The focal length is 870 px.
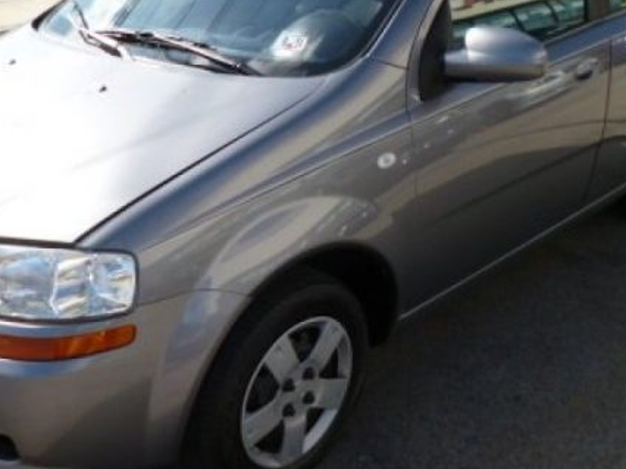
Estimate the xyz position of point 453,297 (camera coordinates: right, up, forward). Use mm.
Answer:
(496, -222, 3182)

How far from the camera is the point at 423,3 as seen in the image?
277cm

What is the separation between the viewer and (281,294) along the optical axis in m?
2.42

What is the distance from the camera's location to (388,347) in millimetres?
3492

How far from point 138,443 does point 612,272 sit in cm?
266

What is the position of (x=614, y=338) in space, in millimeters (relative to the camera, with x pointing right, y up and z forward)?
(1192, -409, 3609)

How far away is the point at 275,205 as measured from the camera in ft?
7.65

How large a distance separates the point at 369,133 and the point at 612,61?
1.54 meters

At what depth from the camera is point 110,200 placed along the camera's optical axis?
7.02 ft

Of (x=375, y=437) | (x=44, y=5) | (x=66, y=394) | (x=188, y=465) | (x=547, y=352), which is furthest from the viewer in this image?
(x=44, y=5)

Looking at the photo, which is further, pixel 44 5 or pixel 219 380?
pixel 44 5

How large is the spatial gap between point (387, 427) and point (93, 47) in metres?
1.66

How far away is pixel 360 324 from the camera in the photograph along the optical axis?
2.72 meters

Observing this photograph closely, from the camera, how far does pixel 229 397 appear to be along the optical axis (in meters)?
2.34

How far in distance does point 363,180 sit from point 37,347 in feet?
3.44

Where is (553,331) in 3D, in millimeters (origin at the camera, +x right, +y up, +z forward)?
(963, -386, 3642)

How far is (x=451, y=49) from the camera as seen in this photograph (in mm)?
2844

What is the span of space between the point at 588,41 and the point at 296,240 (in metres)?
1.75

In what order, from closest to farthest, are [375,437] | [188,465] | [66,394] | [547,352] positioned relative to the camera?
[66,394] < [188,465] < [375,437] < [547,352]

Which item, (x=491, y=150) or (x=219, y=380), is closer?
(x=219, y=380)

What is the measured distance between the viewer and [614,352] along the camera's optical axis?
11.5 ft

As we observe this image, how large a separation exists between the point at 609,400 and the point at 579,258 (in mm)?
1215

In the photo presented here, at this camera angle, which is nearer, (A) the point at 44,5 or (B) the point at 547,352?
(B) the point at 547,352
